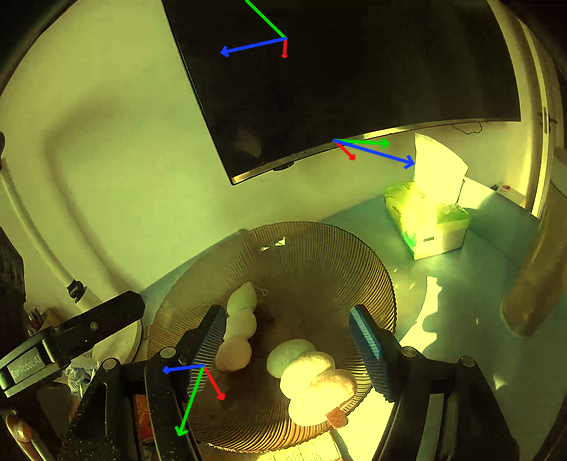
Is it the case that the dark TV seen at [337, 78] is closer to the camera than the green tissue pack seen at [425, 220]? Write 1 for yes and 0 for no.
1
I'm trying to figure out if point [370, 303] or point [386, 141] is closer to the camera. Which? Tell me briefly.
It's point [370, 303].
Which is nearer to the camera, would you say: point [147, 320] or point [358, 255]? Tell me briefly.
Point [358, 255] sits closer.
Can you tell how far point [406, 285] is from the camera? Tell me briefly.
It's about 0.253 metres away.
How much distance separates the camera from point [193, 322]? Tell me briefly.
Approximately 0.251 metres.
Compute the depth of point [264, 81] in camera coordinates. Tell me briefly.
Roughly 0.176 metres.
